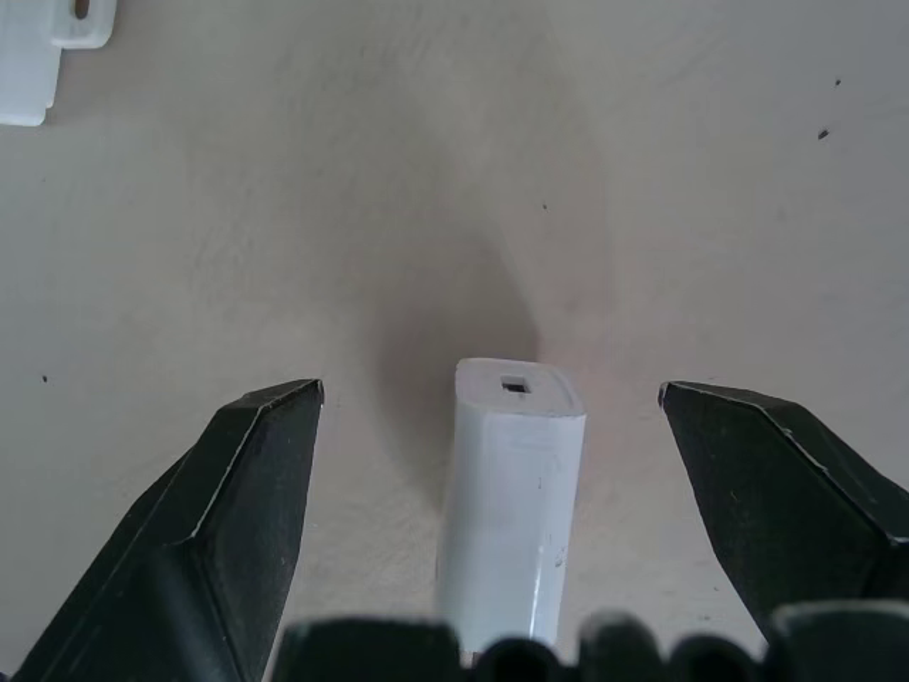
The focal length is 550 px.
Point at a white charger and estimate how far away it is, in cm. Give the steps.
Position in the image: (510, 498)
Edges: (445, 502), (572, 515)
Span in the image = √((572 − 445)² + (515 − 502)²) = 128 px
Real span ≈ 2.3 cm
Depth = focal length × real span ÷ span in the image = 550 × 2.3 ÷ 128 = 9.9 cm
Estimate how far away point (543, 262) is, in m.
0.118
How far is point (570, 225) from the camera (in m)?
0.116
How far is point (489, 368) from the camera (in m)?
0.112
